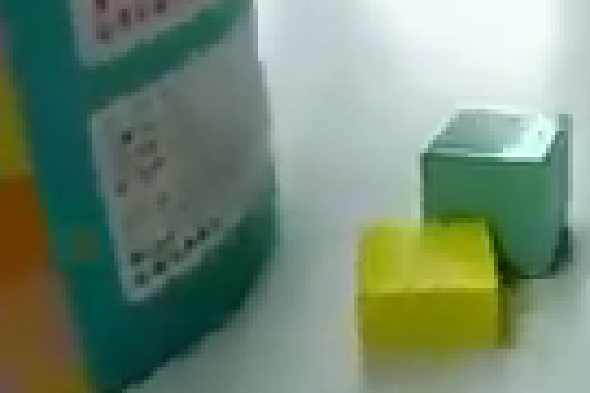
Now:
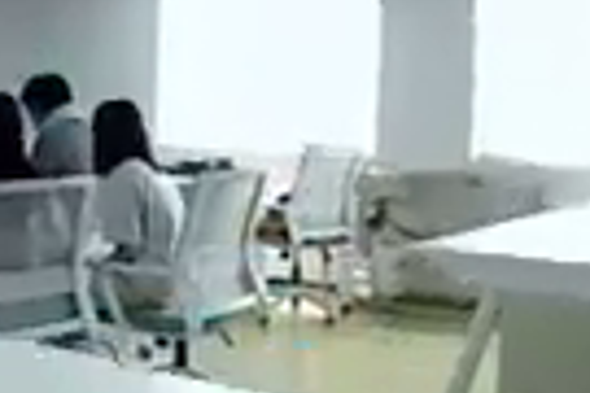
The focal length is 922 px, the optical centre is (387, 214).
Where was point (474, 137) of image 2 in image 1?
out of view
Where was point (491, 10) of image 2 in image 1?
out of view
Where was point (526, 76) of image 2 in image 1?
out of view
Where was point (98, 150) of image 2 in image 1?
out of view
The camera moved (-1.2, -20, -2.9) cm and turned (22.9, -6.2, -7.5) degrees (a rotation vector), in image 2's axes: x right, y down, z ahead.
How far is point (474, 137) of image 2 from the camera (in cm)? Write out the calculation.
In image 1: out of view, so can't triangulate
Depth by eye: about 503.6 cm
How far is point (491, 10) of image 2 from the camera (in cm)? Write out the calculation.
In image 1: out of view, so can't triangulate
Depth by eye: about 497.3 cm
